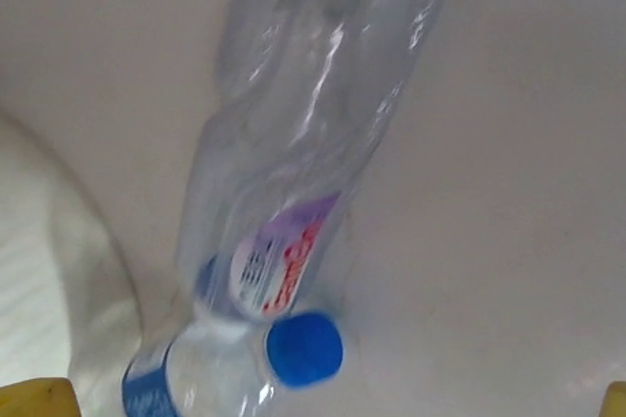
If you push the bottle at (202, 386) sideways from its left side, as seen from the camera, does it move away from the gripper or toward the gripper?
Toward the gripper.
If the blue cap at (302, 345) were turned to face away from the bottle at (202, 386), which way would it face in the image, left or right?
Right.
